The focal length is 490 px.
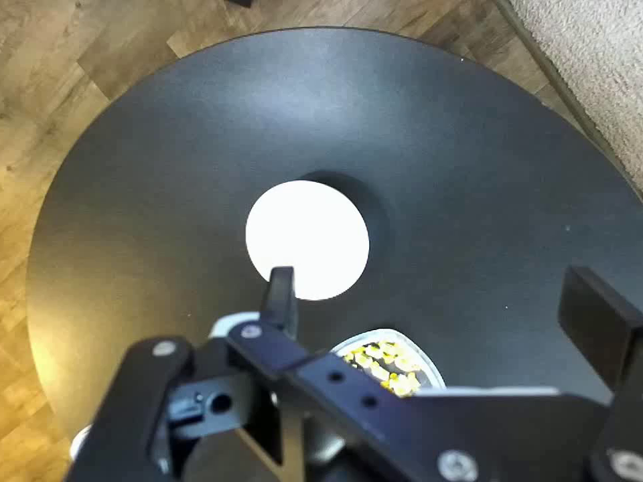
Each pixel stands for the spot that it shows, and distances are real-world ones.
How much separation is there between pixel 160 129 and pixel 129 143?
0.186 ft

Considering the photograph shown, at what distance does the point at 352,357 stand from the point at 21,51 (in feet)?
4.80

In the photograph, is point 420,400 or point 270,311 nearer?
point 420,400

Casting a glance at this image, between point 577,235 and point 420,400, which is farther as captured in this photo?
point 577,235

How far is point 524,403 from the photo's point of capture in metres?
0.09

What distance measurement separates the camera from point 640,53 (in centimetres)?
114.4

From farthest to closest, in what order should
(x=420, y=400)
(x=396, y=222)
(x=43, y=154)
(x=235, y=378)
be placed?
(x=43, y=154)
(x=396, y=222)
(x=235, y=378)
(x=420, y=400)

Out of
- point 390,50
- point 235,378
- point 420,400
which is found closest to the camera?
point 420,400

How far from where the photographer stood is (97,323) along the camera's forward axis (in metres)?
0.86

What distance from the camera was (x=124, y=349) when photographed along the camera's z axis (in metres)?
0.86

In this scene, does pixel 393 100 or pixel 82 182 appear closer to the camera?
pixel 393 100

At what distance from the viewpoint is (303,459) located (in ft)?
0.32

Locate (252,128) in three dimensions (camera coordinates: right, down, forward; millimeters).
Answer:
(-96, -157, 688)

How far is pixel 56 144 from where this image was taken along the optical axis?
5.342 ft

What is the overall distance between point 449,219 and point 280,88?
289 millimetres

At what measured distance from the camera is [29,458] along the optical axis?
218.7 centimetres

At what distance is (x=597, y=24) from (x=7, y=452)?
270.8 cm

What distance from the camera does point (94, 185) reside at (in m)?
0.78

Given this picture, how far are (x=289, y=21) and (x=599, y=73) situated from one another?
0.80 meters

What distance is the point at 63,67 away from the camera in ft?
5.02

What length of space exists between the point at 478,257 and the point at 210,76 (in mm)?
444

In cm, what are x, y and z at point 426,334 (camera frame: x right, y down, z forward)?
(15.6, 13.9, 72.5)

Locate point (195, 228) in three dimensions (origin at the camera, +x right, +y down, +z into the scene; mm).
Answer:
(-191, -19, 757)
